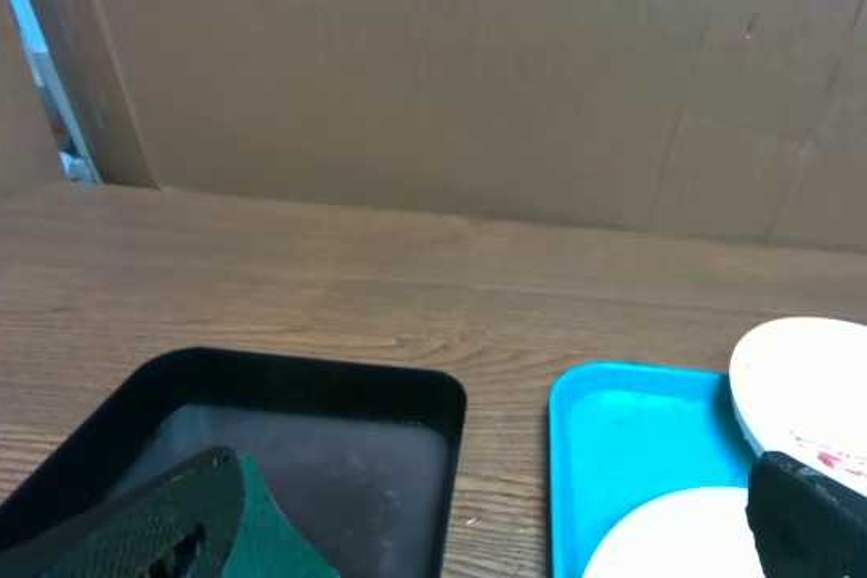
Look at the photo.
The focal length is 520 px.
Is the gripper to the left of the black tray at pixel (345, 427) in the image? Return a boolean. Answer: false
left or right of the gripper, the white plate at pixel (853, 400)? Answer: right
What distance along the pointing axis separates the jaws from the white plate at pixel (853, 400), in inches? Answer: 8.8 in
How far away along the pointing direction is the black tray at pixel (345, 427) from the gripper fingertips, in inches? Answer: 7.0 in
